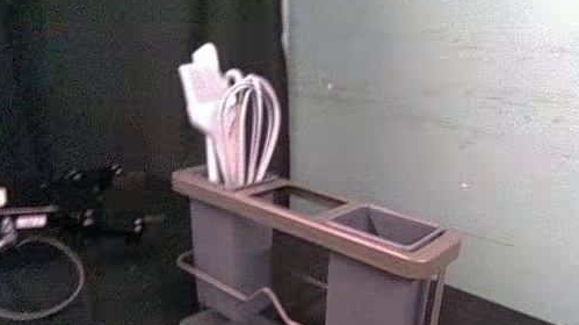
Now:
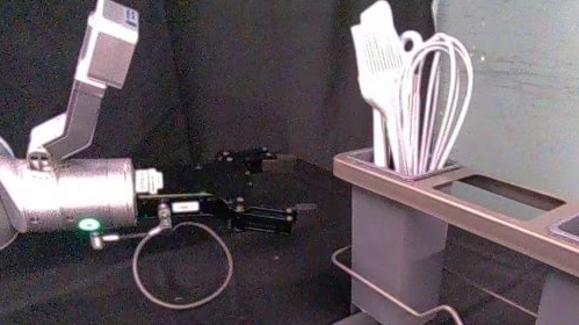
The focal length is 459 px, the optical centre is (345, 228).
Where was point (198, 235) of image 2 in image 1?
[48, 250]
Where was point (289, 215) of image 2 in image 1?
[137, 226]
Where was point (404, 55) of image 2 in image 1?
[226, 89]
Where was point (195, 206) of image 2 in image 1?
[41, 221]
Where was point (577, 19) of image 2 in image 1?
[400, 57]
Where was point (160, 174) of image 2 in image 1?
[3, 191]
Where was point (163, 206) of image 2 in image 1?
[5, 222]
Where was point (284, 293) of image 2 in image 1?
[139, 299]
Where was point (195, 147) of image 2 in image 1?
[45, 166]
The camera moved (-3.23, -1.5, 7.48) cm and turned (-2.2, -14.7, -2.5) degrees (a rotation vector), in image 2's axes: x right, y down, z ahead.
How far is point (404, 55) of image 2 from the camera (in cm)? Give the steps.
Match in image 1: (226, 89)
Lens distortion: small
Without the rotation = (226, 89) rotated by (2.2, 14.7, 2.5) degrees = (352, 72)
Parallax in x = 352 - 404 = -52 px
Pixels from centre = 352 - 345 = 7 px
Depth = (focal length · move right - pixels from centre · move ahead) / parallax = (459 · (-3.23) - 7 · 7.48) / (-52) = (-1482.57 - 52.36) / (-52) = -1534.93 / (-52) = 29.5 cm
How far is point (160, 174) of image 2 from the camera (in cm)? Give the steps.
Match in image 1: (3, 191)
Lens distortion: small
Without the rotation = (3, 191) rotated by (2.2, 14.7, 2.5) degrees = (161, 169)
Parallax in y = 169 - 174 = -5 px, too small to triangulate
Estimated depth ≈ 39.0 cm
